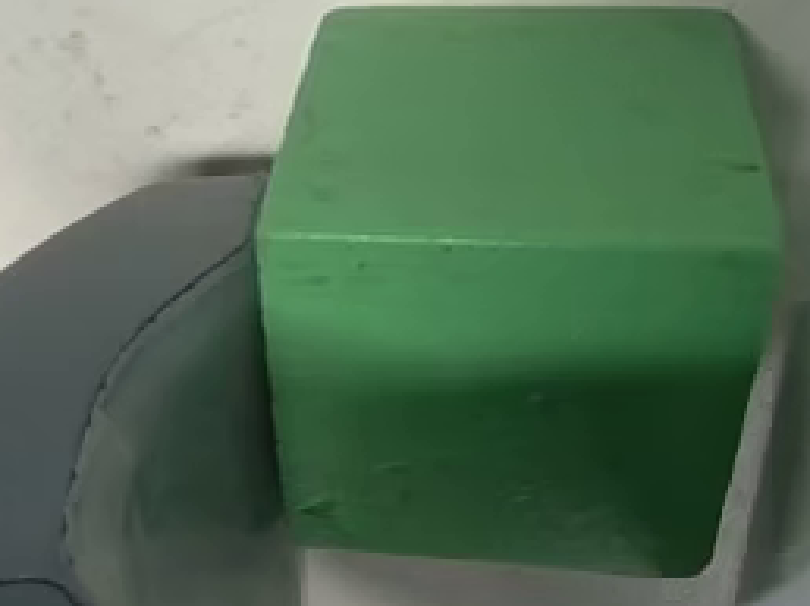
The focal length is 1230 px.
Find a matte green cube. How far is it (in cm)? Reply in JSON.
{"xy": [516, 230], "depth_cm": 9.3}
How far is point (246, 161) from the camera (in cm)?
14.1
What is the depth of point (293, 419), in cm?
10.6
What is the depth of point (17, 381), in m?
0.092
